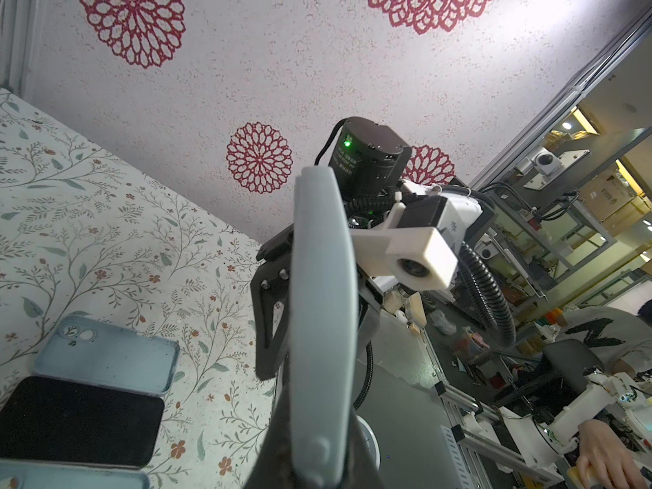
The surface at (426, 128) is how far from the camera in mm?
679 millimeters
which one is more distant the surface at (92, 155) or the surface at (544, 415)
the surface at (544, 415)
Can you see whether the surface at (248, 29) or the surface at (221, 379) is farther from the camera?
the surface at (248, 29)
